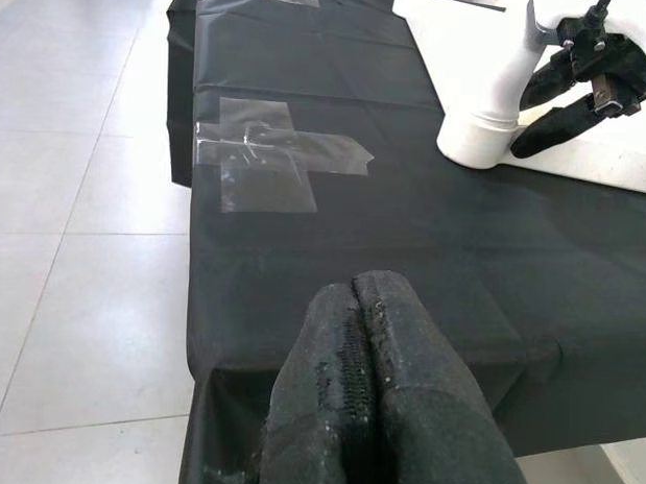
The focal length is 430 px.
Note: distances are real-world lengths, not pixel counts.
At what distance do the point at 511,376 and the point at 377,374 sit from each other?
20.8cm

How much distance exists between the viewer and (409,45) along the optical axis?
57.6 cm

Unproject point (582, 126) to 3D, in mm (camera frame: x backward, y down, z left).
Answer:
(-303, -82, -186)

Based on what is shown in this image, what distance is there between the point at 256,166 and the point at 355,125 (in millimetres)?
115

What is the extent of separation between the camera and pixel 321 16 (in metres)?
0.602

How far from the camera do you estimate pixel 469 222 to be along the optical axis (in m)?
0.309

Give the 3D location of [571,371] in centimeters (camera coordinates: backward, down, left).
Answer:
(-25.0, 7.8, -14.8)

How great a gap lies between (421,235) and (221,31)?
35.3 centimetres

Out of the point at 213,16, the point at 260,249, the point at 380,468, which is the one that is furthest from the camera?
the point at 213,16

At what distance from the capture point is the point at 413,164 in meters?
0.353

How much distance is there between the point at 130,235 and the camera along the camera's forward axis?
1185mm

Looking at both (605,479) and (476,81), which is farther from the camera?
(605,479)

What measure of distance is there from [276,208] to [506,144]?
0.204 meters

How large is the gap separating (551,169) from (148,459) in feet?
2.596

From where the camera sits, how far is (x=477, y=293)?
0.258m

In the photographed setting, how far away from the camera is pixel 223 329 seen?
8.02 inches

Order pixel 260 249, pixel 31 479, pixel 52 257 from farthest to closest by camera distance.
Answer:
pixel 52 257 > pixel 31 479 > pixel 260 249

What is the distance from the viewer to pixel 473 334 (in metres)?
0.235

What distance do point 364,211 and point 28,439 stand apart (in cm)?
79.9

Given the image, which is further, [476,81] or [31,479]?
[31,479]

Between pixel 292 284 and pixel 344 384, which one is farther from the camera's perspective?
pixel 292 284

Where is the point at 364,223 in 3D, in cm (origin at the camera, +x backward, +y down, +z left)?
(-29.0, -1.1, -2.8)

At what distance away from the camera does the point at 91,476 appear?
2.376ft
